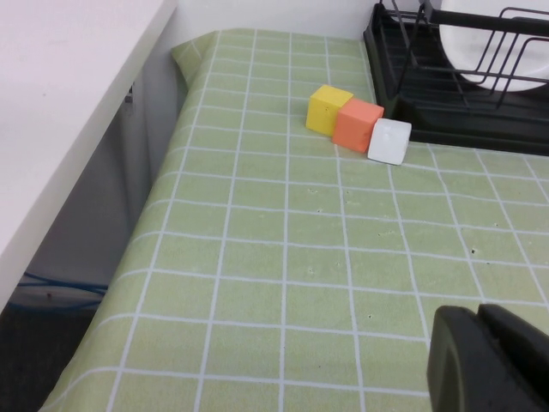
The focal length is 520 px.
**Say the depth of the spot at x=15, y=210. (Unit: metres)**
0.365 metres

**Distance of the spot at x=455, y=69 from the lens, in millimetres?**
602 millimetres

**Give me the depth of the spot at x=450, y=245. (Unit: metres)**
0.412 metres

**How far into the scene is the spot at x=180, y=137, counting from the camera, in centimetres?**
51.8 centimetres

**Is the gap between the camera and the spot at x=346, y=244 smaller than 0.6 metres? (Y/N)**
Y

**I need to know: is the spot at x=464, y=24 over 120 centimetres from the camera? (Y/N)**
N

